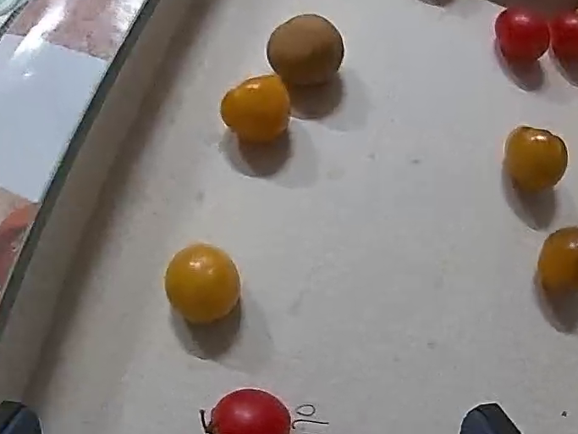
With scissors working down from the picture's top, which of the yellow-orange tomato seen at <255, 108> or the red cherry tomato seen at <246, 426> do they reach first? the yellow-orange tomato
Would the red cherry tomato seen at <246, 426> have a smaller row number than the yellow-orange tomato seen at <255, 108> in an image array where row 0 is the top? no
